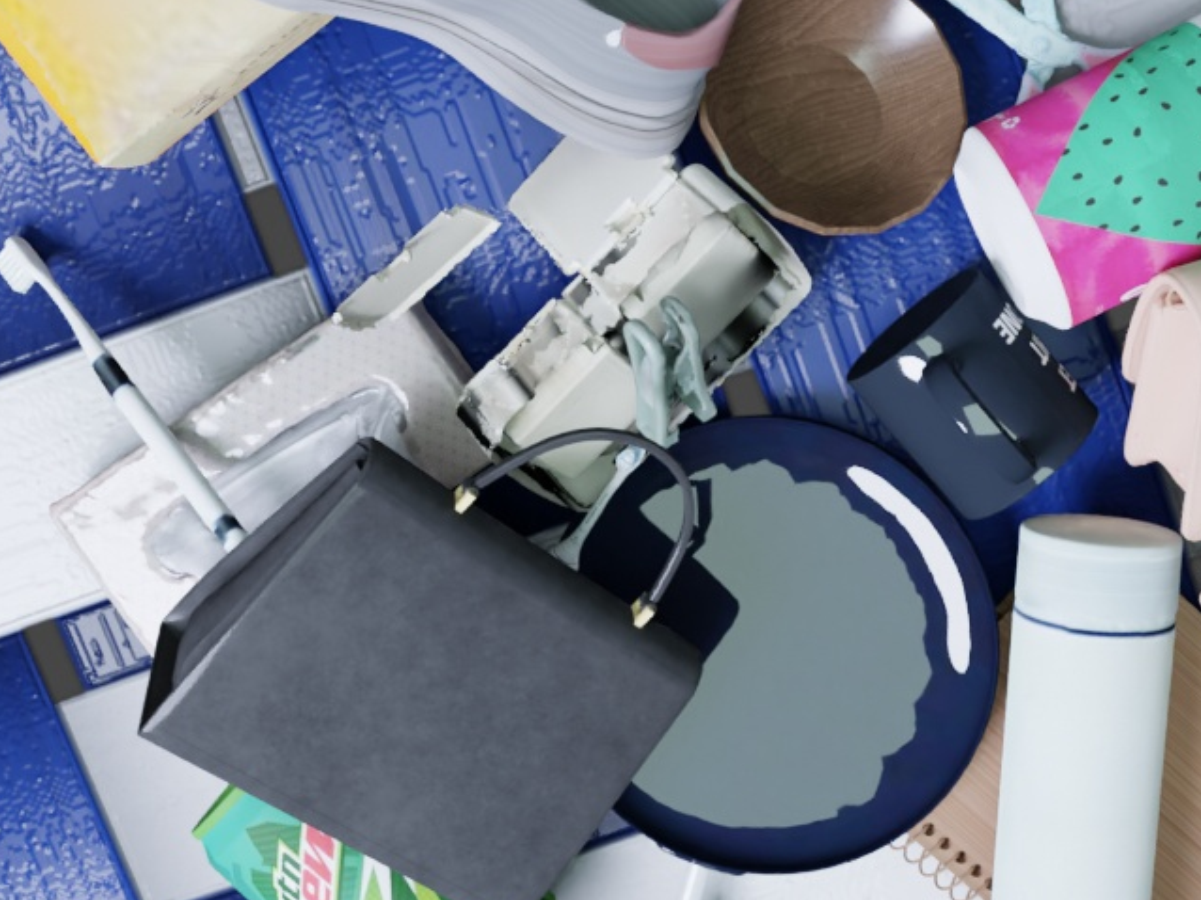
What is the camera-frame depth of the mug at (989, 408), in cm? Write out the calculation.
Opposite edges: (906, 311), (1041, 484)
Actual size across the view ≈ 8.9 cm
Size in the image = √((1041 − 906)² + (484 − 311)²) = 219 px
Focal length ≈ 1730 px
Depth = focal length × actual size / size in the image = 1730 × 8.9 / 219 = 70.3 cm
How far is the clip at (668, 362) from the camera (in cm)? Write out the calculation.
Opposite edges: (637, 317), (667, 447)
Actual size across the view ≈ 5.2 cm
Size in the image = √((667 − 637)² + (447 − 317)²) = 133 px
Depth = focal length × actual size / size in the image = 1730 × 5.2 / 133 = 67.6 cm
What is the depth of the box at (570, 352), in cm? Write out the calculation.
Opposite edges: (718, 174), (473, 440)
Actual size across the view ≈ 14.2 cm
Size in the image = √((718 − 473)² + (440 − 174)²) = 362 px
Depth = focal length × actual size / size in the image = 1730 × 14.2 / 362 = 67.9 cm
